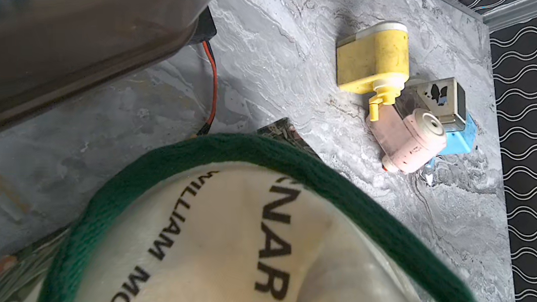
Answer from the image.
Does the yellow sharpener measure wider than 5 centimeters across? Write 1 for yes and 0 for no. 1
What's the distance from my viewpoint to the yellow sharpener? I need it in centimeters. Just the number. 39.5
